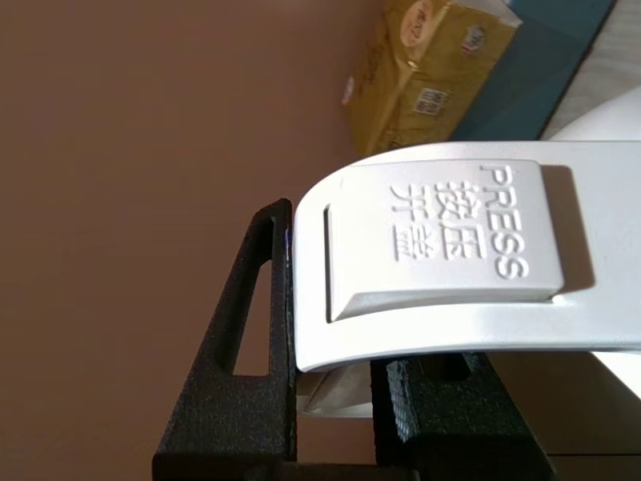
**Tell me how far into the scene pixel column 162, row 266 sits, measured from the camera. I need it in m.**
0.498 m

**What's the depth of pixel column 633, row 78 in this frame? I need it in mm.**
413 mm

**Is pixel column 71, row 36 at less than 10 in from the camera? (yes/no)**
no

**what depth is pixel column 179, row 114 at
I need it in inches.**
18.3 in

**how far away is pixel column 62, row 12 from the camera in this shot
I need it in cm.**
40.6 cm

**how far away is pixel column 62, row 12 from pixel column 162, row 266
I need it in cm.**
23.5 cm

